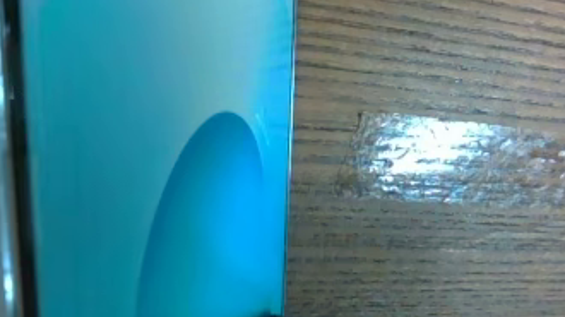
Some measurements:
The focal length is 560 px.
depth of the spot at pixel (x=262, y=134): 96 mm
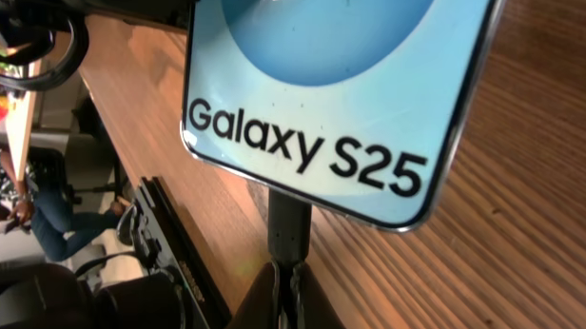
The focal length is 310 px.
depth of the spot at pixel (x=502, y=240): 143 mm
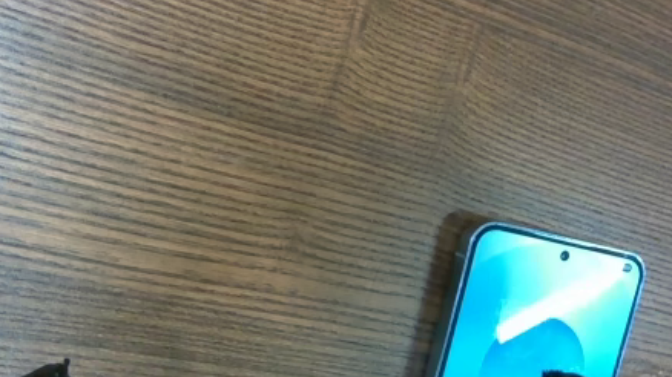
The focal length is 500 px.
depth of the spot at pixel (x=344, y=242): 147 mm
